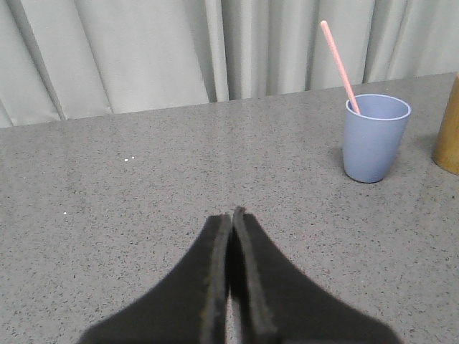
> Two claims: the bamboo cylinder at <445, 157> is to the left of the blue cup, or the bamboo cylinder at <445, 157> is to the right of the blue cup, from the camera's view. Which direction appears in the false claim: left or right?
left
> Would sliding the blue cup a little leftward in the image bring it nearer to the bamboo cylinder at <445, 157>?
no
